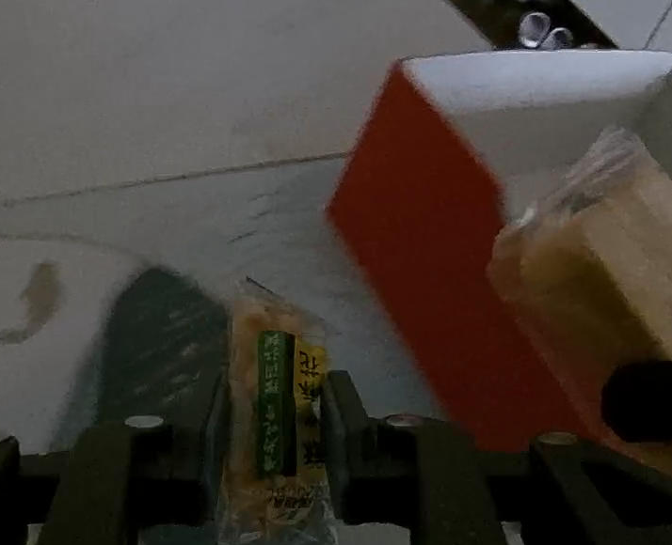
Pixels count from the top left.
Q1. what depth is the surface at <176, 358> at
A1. About 32.4 centimetres

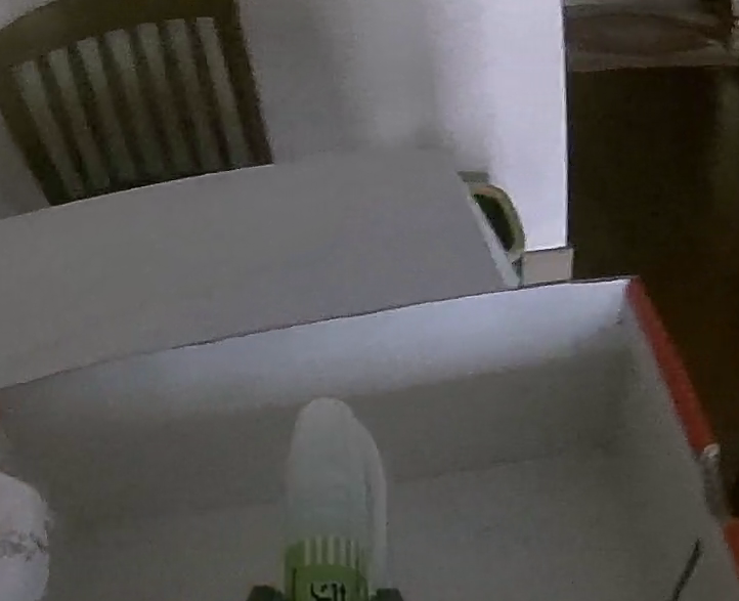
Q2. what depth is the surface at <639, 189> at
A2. About 182.5 centimetres

